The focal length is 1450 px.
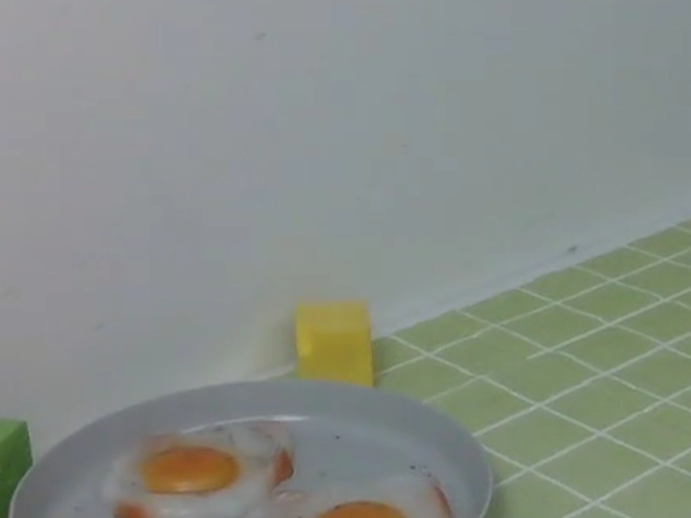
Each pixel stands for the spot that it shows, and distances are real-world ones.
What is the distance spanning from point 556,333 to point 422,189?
106mm

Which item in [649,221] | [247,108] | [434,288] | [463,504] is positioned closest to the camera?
[463,504]

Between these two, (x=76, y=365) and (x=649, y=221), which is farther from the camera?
(x=649, y=221)

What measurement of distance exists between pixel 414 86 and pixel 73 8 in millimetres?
197

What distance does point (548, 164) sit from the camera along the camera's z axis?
0.844 meters

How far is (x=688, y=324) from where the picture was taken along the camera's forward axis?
0.790 metres

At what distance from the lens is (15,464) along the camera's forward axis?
2.044ft

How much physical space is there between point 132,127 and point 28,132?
48mm

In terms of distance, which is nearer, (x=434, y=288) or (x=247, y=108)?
(x=247, y=108)

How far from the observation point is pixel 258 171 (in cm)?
71.0

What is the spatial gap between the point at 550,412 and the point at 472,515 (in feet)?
0.383

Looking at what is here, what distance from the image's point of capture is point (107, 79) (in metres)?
0.646

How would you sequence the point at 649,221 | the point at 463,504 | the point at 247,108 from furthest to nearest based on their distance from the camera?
1. the point at 649,221
2. the point at 247,108
3. the point at 463,504

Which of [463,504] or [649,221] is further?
[649,221]

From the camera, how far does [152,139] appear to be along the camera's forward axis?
2.189ft

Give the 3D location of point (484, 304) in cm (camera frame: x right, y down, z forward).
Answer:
(7.8, 2.6, 82.6)

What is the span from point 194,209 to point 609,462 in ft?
0.733

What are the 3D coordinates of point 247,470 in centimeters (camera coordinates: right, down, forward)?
(-4.2, 9.2, 63.8)

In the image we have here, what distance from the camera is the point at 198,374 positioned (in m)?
0.718

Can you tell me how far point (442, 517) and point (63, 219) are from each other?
207 millimetres

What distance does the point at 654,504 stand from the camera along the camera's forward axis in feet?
2.001

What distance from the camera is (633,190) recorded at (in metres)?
0.902

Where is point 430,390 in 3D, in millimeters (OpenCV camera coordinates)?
(42, 65, 724)
